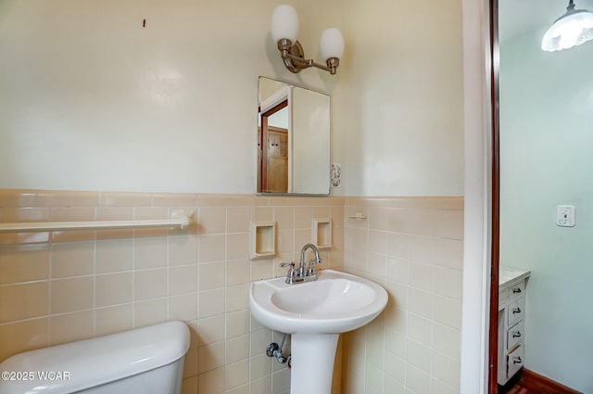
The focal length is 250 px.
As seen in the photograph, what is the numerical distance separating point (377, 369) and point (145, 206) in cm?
125

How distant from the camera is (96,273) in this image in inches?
32.9

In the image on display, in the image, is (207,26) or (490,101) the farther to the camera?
(207,26)

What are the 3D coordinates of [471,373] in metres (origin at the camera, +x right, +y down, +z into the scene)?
(0.60, 0.60, 0.86)

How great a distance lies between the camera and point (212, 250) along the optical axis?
1.03 m

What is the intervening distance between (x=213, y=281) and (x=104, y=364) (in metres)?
0.40

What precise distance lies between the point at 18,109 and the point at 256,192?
0.80 m

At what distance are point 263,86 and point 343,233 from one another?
86 centimetres

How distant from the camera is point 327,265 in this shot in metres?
1.34

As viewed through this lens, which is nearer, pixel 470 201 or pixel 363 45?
pixel 470 201

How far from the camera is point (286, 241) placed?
1.21 m

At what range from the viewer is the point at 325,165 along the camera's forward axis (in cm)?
135

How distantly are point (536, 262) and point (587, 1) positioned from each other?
1538mm

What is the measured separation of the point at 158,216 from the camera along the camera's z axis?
0.93 metres

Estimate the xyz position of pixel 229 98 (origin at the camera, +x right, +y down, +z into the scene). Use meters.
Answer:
(-0.29, -0.43, 1.09)

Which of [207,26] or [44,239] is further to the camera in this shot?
[207,26]

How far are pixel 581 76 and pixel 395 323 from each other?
5.96 ft

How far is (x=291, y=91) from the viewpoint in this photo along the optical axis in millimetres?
1250

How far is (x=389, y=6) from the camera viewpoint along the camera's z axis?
118cm

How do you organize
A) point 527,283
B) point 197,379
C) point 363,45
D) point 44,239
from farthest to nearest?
1. point 527,283
2. point 363,45
3. point 197,379
4. point 44,239

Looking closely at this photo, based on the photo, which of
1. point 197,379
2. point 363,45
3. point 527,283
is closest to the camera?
point 197,379

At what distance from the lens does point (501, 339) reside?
59.7 inches

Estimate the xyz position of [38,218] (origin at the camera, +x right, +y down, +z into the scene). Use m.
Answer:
(-0.79, 0.07, 0.77)
